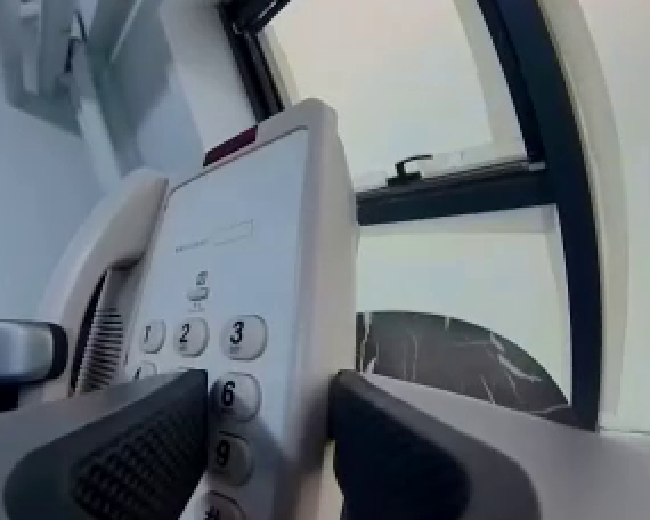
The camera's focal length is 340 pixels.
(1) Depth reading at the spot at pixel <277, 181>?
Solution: I'd estimate 11.0cm.
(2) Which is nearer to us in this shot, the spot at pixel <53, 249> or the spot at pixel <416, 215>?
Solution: I'd say the spot at pixel <416, 215>.
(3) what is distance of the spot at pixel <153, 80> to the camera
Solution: The spot at pixel <153, 80> sits about 115.2cm away.
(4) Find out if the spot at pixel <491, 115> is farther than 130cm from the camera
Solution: No
